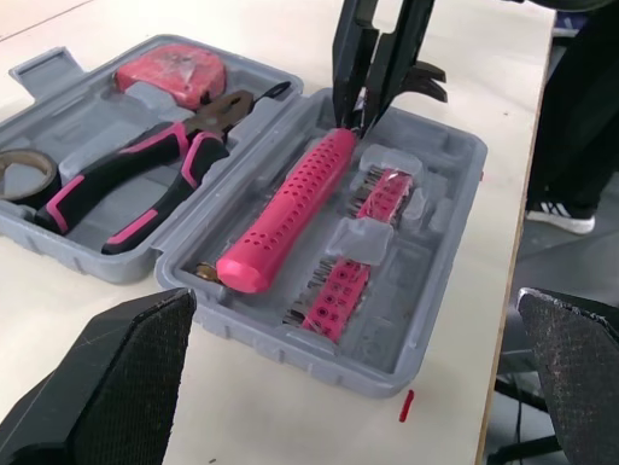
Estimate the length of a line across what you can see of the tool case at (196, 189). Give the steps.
Actual size ≈ 24.7 cm
Endpoints: (1, 123), (448, 274)
Size in pixels = √((448 − 1)² + (274 − 123)²) = 472 px
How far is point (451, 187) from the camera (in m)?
0.284
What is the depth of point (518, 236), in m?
0.286
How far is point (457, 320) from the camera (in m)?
0.234
